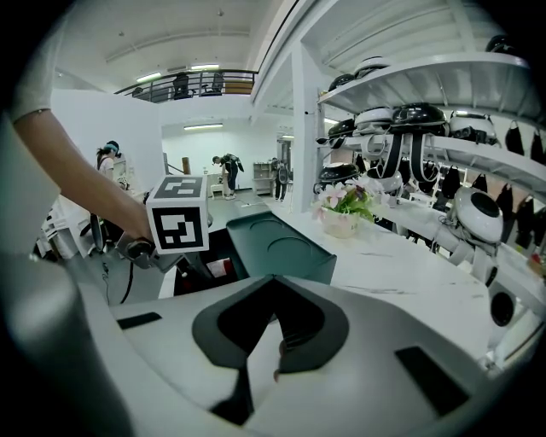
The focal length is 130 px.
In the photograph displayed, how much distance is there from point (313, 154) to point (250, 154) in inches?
147.01

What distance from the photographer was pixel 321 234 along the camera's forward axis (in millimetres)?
410

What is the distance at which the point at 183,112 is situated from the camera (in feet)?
8.213

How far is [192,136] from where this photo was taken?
11.265ft

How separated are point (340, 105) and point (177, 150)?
4.637 m

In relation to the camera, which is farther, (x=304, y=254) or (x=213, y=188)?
(x=213, y=188)

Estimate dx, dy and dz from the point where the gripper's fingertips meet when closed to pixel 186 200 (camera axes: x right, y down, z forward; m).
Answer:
(-0.084, -0.066, 0.011)

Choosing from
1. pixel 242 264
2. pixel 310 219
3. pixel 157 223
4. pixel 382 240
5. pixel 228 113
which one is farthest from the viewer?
pixel 228 113

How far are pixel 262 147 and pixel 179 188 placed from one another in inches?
192.32

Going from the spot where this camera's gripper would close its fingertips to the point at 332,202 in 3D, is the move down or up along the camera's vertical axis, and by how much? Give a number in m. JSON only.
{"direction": "up", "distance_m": 0.081}

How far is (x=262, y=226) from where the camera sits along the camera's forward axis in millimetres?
322

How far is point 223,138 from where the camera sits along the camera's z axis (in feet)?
12.525

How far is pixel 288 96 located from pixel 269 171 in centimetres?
276.3

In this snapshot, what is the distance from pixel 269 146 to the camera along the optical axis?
4.479 m

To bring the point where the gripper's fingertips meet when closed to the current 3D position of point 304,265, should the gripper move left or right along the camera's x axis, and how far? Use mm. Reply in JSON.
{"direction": "right", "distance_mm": 56}

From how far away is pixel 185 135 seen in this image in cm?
333.2

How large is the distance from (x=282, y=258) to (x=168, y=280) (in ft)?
0.874

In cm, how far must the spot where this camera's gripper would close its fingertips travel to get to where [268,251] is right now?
13.2

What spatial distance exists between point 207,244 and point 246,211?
2.748 m

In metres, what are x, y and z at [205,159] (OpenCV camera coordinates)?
(-2.325, -1.787, 3.841)

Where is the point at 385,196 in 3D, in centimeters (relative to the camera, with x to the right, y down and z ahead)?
(32.9, -4.8, 31.7)

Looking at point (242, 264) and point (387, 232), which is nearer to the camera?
point (242, 264)

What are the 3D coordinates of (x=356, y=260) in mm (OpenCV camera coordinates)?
(204, 121, 284)

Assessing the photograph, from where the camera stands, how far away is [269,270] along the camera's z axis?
19.3 cm

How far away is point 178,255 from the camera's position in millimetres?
142

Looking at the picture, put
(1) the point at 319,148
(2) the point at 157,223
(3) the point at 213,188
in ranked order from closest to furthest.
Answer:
(2) the point at 157,223 → (1) the point at 319,148 → (3) the point at 213,188

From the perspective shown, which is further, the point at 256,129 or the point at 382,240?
the point at 256,129
